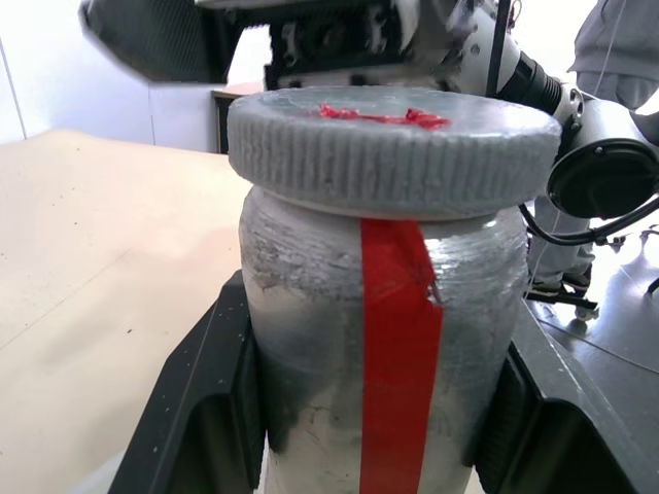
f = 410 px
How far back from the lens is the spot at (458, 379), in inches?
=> 2.3 in
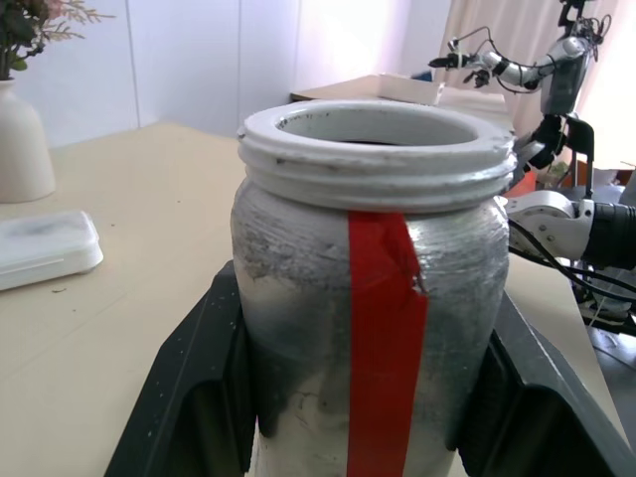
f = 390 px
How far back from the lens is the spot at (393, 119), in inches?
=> 3.0 in
